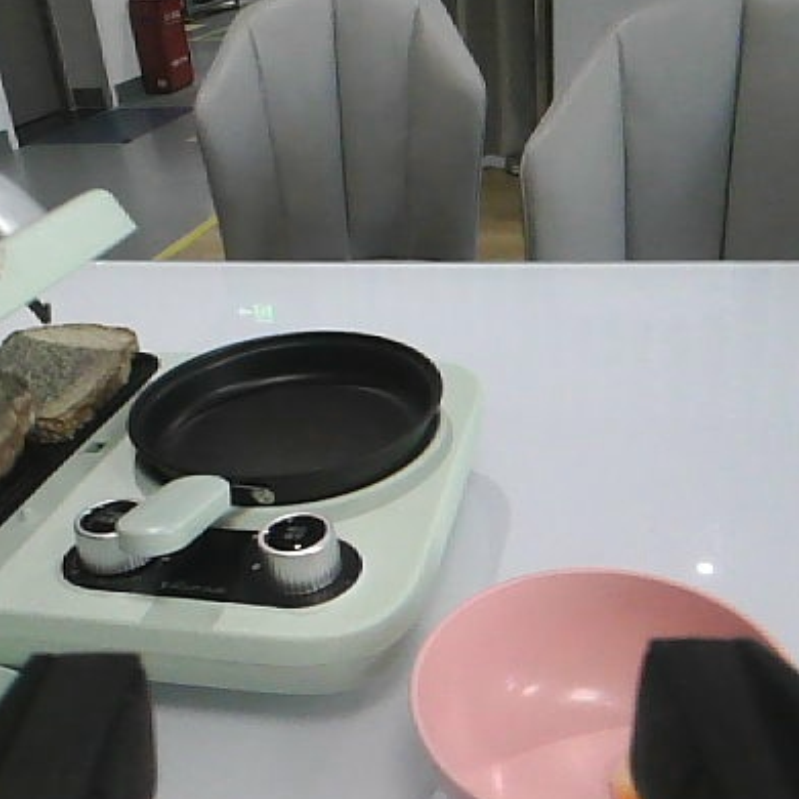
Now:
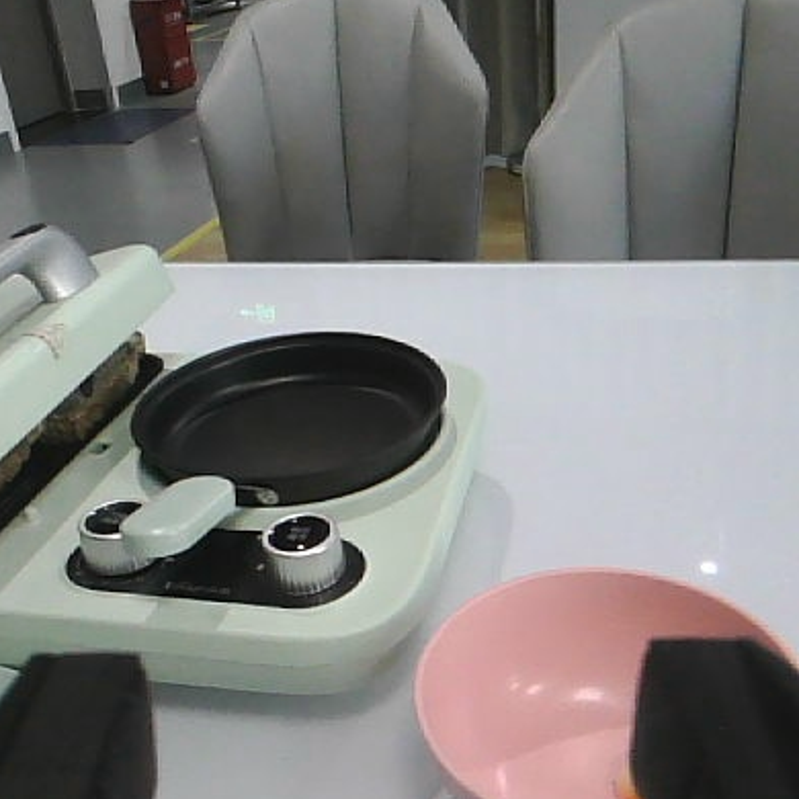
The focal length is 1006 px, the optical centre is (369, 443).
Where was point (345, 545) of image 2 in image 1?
[341, 545]
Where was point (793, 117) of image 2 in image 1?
[792, 119]
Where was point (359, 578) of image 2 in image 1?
[355, 578]
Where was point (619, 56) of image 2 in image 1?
[618, 56]
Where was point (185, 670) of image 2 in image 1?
[183, 670]
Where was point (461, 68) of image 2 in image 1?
[460, 68]
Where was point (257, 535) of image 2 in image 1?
[253, 535]
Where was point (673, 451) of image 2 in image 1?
[670, 452]
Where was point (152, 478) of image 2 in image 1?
[149, 477]
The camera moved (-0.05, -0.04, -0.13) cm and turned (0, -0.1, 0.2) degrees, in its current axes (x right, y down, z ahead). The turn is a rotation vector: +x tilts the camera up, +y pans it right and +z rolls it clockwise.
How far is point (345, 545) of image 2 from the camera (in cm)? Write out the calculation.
In image 1: (341, 545)
Lens distortion: small
Without the rotation = (341, 545) rotated by (0, 0.1, -0.2) degrees = (343, 545)
Disparity in x = 343 - 345 = -2 px, too small to triangulate
Estimated depth ~ 43.3 cm
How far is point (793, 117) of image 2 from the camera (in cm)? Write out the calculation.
In image 1: (792, 119)
Lens distortion: small
Without the rotation = (792, 119) rotated by (0, 0.1, -0.2) degrees = (793, 117)
Disparity in x = 793 - 793 = 0 px, too small to triangulate
Estimated depth ~ 118.8 cm
